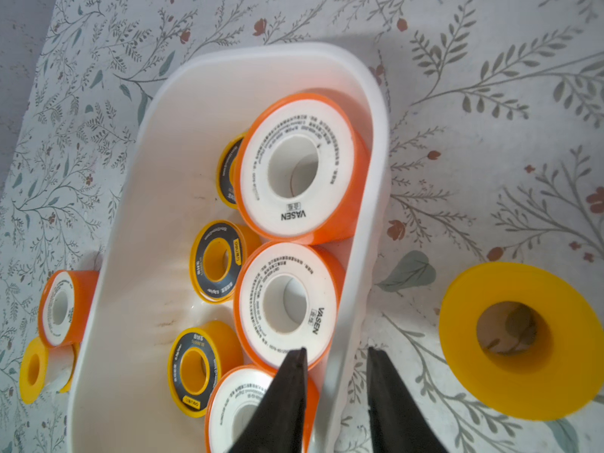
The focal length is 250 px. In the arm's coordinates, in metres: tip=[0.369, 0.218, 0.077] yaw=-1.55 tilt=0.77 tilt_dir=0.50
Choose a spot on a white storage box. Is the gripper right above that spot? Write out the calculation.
White storage box: pixel (123, 414)
Where the gripper would land: (342, 361)
Error right in the picture ≈ -0.167 m
Error up in the picture ≈ -0.057 m
Picture right, in the arm's axes = (cos(yaw), sin(yaw)) = (cos(-1.55), sin(-1.55)) = (0.021, -1.000)
Picture up, in the arm's axes = (-sin(yaw), cos(yaw)) = (1.000, 0.021)
Move = error right × picture right + error up × picture up = -0.167 × (0.021, -1.000) + (-0.057) × (1.000, 0.021) = (-0.061, 0.166) m
Goal = tip + move = (0.369, 0.218) + (-0.061, 0.166) = (0.308, 0.384) m
Distance to move = √((-0.061)² + 0.166²) = 0.177 m
Lined up (within 0.02 m)? 0.177 ≥ 0.02, so no
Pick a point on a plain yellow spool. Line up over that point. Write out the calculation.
Plain yellow spool: pixel (538, 384)
Where the gripper would land: (342, 361)
Error right in the picture ≈ 0.070 m
Error up in the picture ≈ -0.007 m
Picture right, in the arm's axes = (cos(yaw), sin(yaw)) = (cos(-1.55), sin(-1.55)) = (0.021, -1.000)
Picture up, in the arm's axes = (-sin(yaw), cos(yaw)) = (1.000, 0.021)
Move = error right × picture right + error up × picture up = 0.070 × (0.021, -1.000) + (-0.007) × (1.000, 0.021) = (-0.006, -0.070) m
Goal = tip + move = (0.369, 0.218) + (-0.006, -0.070) = (0.363, 0.148) m
Distance to move = √((-0.006)² + (-0.070)²) = 0.070 m
Lined up already (within 0.02 m)? 0.070 ≥ 0.02, so no
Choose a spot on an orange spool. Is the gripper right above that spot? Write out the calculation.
Orange spool: pixel (65, 304)
Where the gripper would land: (342, 361)
Error right in the picture ≈ -0.317 m
Error up in the picture ≈ 0.002 m
Picture right, in the arm's axes = (cos(yaw), sin(yaw)) = (cos(-1.55), sin(-1.55)) = (0.021, -1.000)
Picture up, in the arm's axes = (-sin(yaw), cos(yaw)) = (1.000, 0.021)
Move = error right × picture right + error up × picture up = -0.317 × (0.021, -1.000) + 0.002 × (1.000, 0.021) = (-0.005, 0.317) m
Goal = tip + move = (0.369, 0.218) + (-0.005, 0.317) = (0.364, 0.535) m
Distance to move = √((-0.005)² + 0.317²) = 0.317 m
Lined up (within 0.02 m)? 0.317 ≥ 0.02, so no
